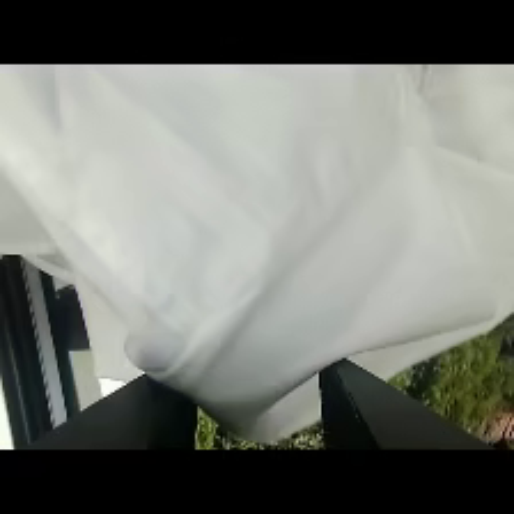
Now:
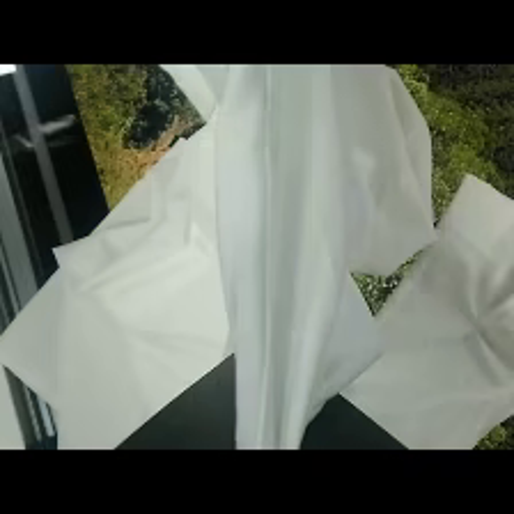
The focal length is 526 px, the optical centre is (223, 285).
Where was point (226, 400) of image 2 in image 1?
on the gripper
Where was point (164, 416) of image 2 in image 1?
on the gripper
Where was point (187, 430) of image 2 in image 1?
on the gripper
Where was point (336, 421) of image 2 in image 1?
on the gripper
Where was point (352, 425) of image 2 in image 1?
on the gripper
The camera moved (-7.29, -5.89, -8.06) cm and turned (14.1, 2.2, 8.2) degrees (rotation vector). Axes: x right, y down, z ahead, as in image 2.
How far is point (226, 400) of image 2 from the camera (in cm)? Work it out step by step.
Same point in image 1: it moves with the camera, so can't triangulate
Depth by eye: about 12.6 cm
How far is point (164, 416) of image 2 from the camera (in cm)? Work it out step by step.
Same point in image 1: it moves with the camera, so can't triangulate
Depth by eye: about 11.7 cm
